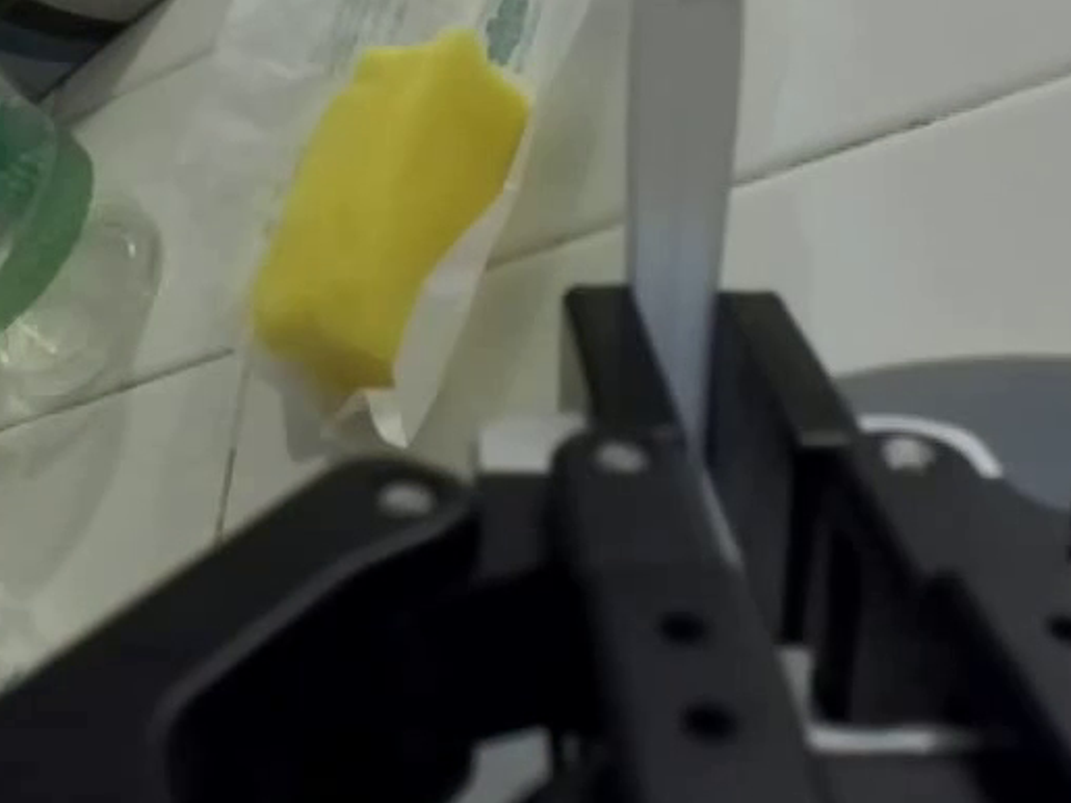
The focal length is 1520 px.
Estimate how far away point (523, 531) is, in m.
0.126
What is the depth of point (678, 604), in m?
0.100
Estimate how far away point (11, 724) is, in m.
0.095
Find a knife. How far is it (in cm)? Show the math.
Position in the image: (685, 38)
Endpoints: (626, 108), (737, 111)
Size in the image = sqrt((737 - 626)**2 + (111 - 108)**2) = 111 px
Physical size ~ 1.2 cm
Depth = focal length * physical size / size in the image = 1520 * 1.2 / 111 = 16.4 cm
